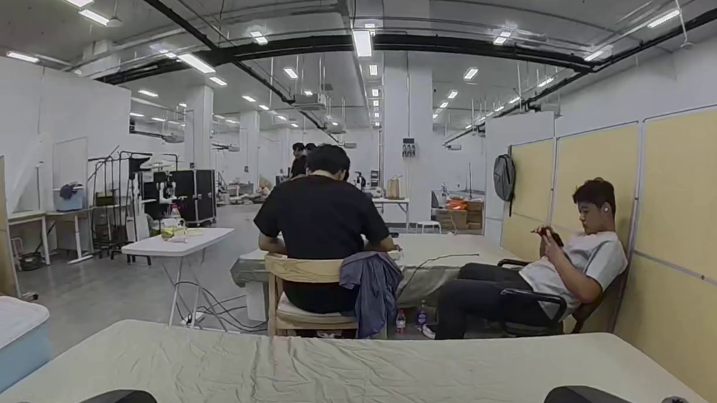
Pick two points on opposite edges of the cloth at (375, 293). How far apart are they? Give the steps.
Physical span ≈ 32.8 cm
Opposite edges: (362, 251), (386, 324)
Span in the image = √((386 − 362)² + (324 − 251)²) = 77 px
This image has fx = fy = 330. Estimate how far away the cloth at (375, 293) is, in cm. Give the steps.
Distance from the camera = focal length × physical span ÷ span in the image = 330 × 32.8 ÷ 77 = 140.6 cm
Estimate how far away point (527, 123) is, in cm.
310.7
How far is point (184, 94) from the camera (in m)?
6.980
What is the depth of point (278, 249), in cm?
150.3
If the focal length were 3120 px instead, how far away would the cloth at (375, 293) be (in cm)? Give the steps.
Distance from the camera = focal length × physical span ÷ span in the image = 3120 × 32.8 ÷ 77 = 1329.0 cm
